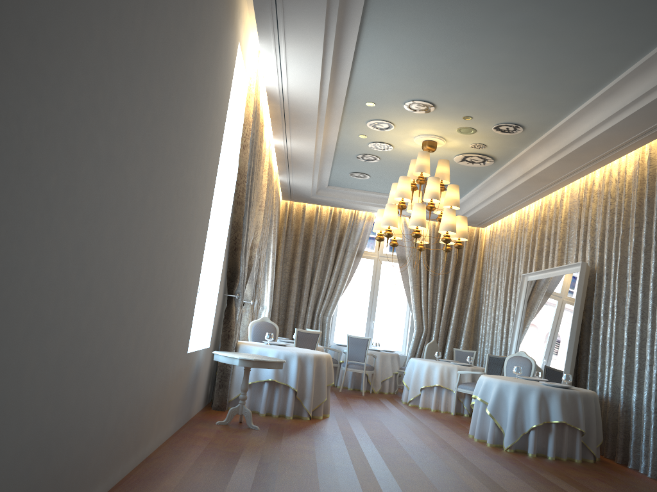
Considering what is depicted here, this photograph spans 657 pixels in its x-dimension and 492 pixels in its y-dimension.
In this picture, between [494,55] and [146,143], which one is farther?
[494,55]

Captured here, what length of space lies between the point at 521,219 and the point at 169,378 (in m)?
8.82

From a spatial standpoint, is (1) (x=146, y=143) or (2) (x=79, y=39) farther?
(1) (x=146, y=143)

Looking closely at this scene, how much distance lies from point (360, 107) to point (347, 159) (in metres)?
2.54

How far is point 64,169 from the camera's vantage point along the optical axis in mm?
2358

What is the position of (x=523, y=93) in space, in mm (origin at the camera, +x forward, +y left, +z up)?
(6945, -2377, 1868)

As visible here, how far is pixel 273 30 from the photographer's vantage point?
18.7 ft

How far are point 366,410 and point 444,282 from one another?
577cm

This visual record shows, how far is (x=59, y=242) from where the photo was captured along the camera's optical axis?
2411 mm

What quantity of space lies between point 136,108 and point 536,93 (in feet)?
17.4

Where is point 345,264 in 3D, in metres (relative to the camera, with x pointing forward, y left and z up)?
(13.48, -0.40, -0.45)

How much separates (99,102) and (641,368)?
273 inches

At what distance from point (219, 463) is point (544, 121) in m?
6.00

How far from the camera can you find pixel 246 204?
288 inches

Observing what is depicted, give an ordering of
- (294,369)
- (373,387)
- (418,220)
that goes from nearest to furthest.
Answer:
(294,369), (418,220), (373,387)

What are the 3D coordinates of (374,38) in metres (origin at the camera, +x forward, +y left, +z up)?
(6.12, -0.49, 2.24)

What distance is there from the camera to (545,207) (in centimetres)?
1068

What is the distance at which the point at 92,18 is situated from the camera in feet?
7.96

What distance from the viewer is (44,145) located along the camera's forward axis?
7.09ft

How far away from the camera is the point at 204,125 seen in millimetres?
4937

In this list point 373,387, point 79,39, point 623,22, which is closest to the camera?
point 79,39

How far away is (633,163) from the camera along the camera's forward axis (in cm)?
795

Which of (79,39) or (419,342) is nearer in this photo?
(79,39)
